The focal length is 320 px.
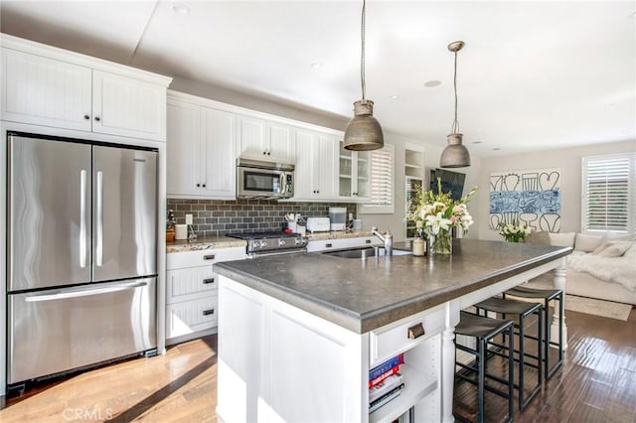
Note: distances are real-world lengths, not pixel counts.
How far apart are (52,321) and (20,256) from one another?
493mm

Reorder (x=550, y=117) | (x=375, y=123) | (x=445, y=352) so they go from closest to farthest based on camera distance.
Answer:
1. (x=445, y=352)
2. (x=375, y=123)
3. (x=550, y=117)

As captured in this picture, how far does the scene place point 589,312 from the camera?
3.91 metres

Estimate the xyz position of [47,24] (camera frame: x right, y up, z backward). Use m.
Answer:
(-2.00, 1.38, -2.36)

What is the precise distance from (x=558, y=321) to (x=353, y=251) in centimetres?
193

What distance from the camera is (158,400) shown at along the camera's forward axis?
2057 millimetres

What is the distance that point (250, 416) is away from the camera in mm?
1650

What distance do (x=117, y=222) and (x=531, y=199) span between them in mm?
7936

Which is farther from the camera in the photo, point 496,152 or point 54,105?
point 496,152

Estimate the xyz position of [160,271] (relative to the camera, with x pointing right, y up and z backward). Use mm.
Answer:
(-1321, -504, -2689)

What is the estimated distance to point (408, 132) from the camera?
5.62 m

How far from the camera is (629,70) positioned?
305 centimetres

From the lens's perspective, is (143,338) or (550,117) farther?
(550,117)

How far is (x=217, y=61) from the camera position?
117 inches

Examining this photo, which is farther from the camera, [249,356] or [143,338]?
[143,338]

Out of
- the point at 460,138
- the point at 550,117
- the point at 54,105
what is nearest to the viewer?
the point at 54,105

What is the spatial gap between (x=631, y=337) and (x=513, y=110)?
9.41 ft

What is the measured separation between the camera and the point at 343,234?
167 inches

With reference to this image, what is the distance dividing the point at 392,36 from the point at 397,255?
1.68 metres

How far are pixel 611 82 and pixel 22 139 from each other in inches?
206

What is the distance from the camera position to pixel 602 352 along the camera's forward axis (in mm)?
2824

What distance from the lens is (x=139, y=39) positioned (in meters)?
2.59

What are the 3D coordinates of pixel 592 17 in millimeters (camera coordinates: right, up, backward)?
(1903, 1345, -2221)
